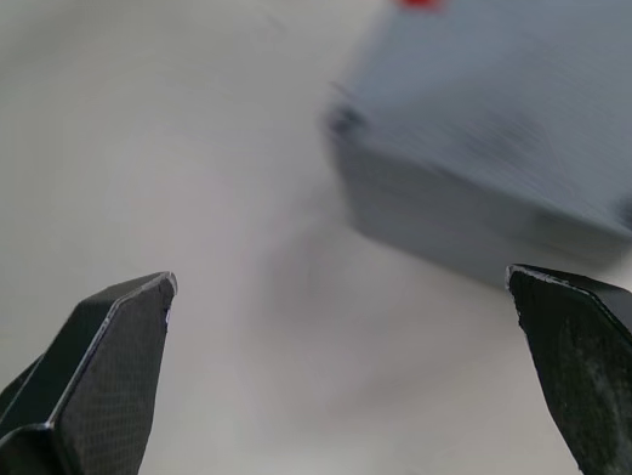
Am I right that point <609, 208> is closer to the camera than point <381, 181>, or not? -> Yes.
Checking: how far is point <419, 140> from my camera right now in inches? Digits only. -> 4.4
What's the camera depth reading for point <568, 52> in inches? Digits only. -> 4.4
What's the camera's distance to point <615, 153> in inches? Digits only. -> 3.9
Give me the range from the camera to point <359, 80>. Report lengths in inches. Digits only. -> 4.8
